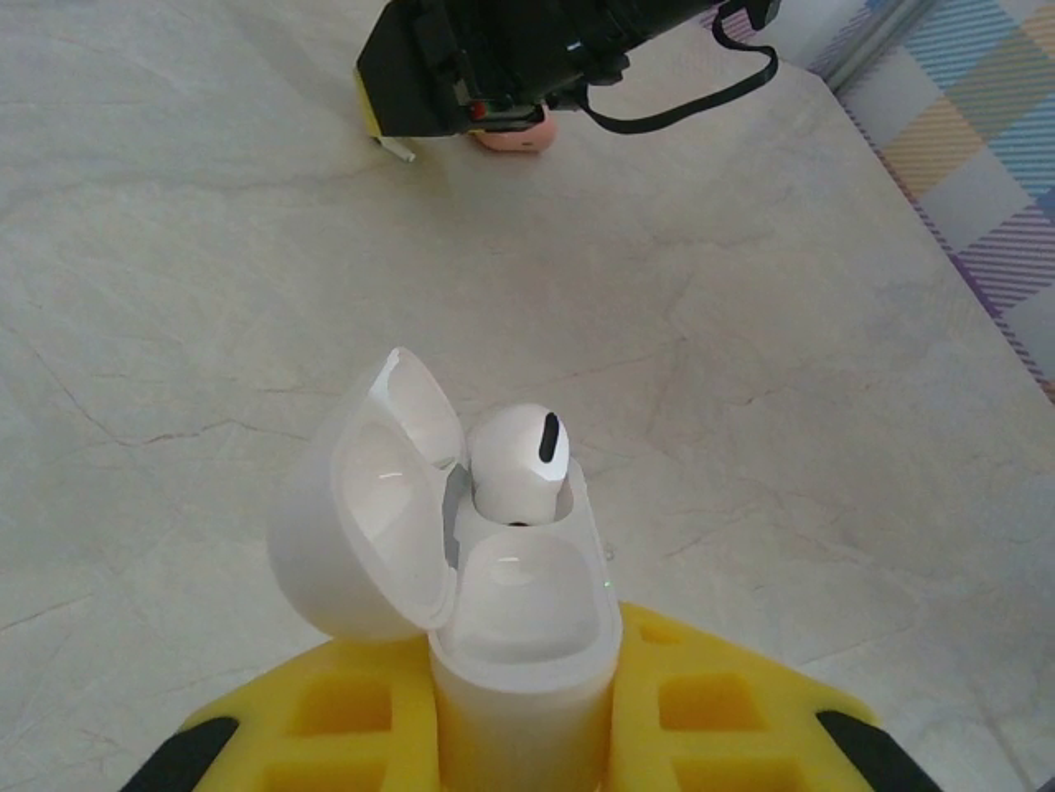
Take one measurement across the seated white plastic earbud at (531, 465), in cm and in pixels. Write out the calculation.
Real span ~ 1.5 cm
Endpoints: (470, 465), (567, 465)
Span in the image = 567 - 470 = 97 px
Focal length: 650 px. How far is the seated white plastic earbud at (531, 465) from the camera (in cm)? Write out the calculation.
Distance = focal length * real span / span in the image = 650 * 1.5 / 97 = 10.1 cm
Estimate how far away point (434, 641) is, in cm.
6.7
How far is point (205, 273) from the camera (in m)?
0.260
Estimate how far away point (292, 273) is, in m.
0.281
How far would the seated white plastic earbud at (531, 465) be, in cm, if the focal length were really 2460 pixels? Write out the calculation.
Distance = focal length * real span / span in the image = 2460 * 1.5 / 97 = 38.0 cm
